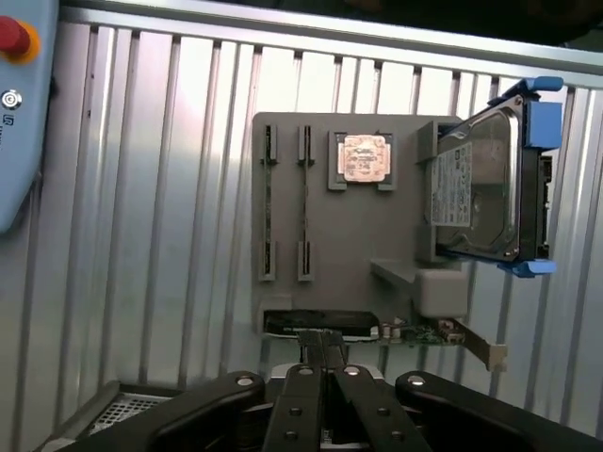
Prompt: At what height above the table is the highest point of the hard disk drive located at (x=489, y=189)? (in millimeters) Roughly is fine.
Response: 155 mm.

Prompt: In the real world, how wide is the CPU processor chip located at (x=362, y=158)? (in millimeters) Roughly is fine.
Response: 49 mm.

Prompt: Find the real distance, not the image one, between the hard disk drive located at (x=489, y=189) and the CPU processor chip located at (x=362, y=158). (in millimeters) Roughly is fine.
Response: 130 mm.

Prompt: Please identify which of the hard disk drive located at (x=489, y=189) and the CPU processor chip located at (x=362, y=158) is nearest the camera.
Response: The hard disk drive.

